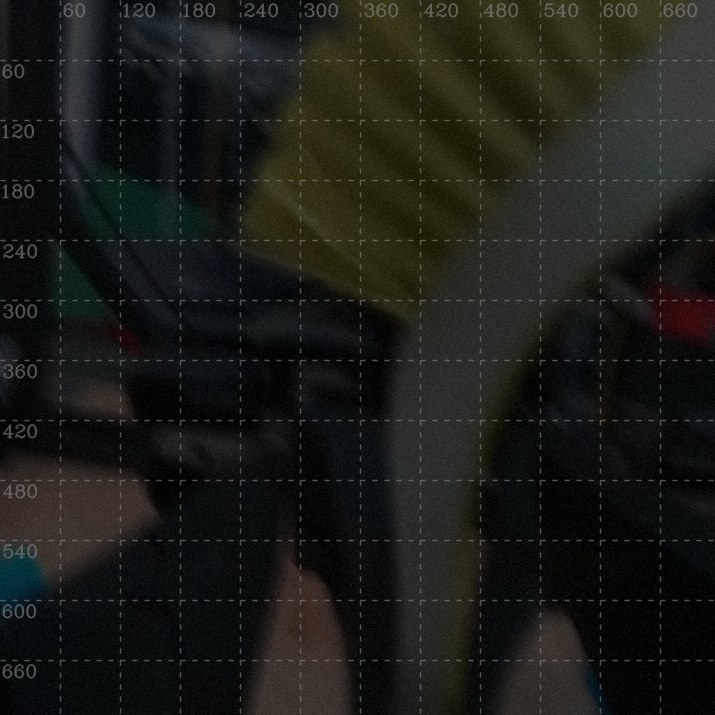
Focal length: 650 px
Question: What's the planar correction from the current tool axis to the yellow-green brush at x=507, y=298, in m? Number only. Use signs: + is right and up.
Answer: 0.011, 0.031

